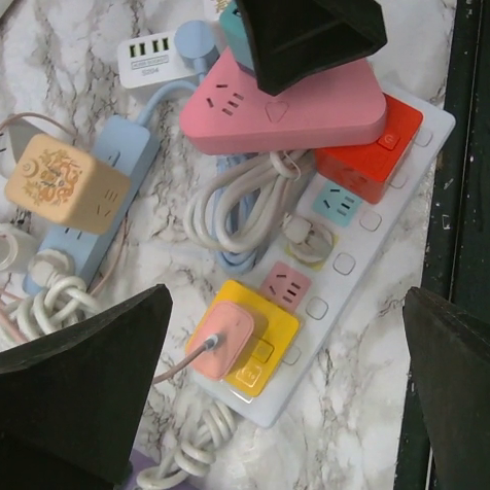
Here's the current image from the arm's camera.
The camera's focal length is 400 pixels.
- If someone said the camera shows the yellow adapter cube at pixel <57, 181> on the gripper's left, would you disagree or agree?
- agree
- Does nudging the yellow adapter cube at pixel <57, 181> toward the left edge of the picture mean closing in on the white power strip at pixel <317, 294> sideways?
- no
